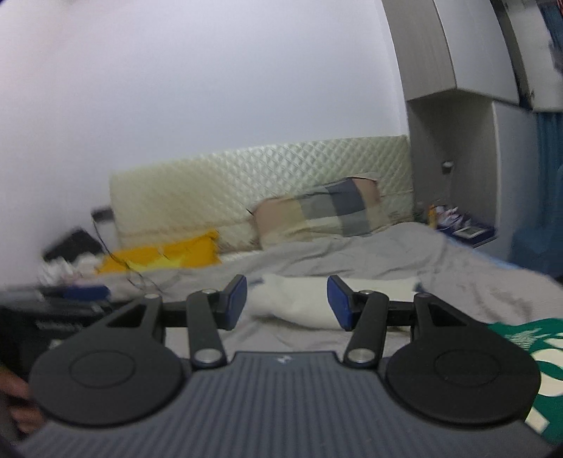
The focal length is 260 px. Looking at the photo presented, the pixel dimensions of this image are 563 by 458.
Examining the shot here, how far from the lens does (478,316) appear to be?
478 millimetres

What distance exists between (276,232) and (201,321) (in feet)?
3.725

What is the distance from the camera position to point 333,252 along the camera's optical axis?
1061 millimetres

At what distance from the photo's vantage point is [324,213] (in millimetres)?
1281

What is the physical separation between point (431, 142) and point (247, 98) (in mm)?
1226

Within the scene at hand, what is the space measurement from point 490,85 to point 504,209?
77.8cm

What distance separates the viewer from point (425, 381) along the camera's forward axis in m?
0.043

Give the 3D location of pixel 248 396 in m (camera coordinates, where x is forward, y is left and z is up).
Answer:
(0.044, 0.008, -0.036)

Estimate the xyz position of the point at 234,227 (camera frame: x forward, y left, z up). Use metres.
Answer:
(1.359, 0.272, -0.046)

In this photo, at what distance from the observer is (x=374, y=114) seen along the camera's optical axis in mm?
1505

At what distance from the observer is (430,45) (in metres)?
1.053

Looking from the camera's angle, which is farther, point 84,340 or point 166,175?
point 166,175

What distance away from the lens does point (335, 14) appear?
1.326 meters

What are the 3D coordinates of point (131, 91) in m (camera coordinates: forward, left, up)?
(1.214, 0.928, 0.765)

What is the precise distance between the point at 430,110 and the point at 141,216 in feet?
6.313

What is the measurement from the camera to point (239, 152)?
4.364ft

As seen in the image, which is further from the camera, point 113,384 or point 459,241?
point 459,241

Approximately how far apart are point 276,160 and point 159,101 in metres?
0.776

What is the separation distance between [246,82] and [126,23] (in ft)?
3.289

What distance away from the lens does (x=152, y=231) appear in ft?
4.187

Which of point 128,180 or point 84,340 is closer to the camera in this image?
point 84,340
